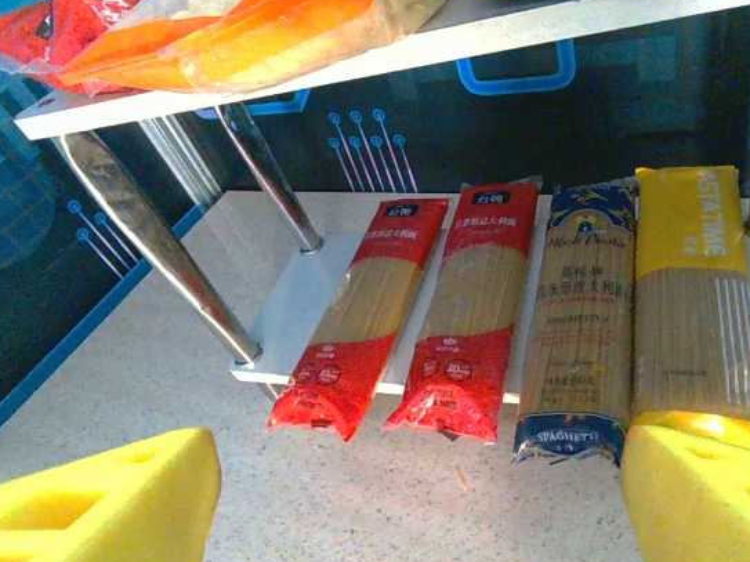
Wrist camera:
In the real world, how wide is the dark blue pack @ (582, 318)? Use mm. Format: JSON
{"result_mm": 74}

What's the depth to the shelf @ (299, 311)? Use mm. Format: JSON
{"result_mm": 565}

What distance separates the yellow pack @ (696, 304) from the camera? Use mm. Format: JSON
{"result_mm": 392}

